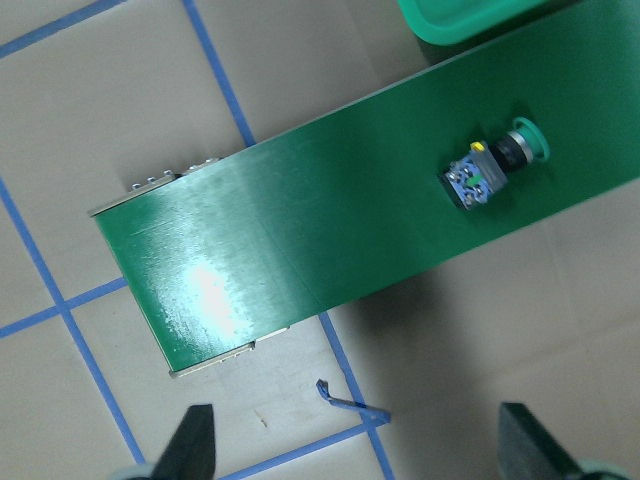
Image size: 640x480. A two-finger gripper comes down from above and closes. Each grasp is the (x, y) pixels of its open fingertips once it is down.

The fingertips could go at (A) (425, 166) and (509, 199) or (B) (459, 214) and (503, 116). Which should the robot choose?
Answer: A

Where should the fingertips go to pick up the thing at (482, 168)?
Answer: [[469, 127], [510, 190]]

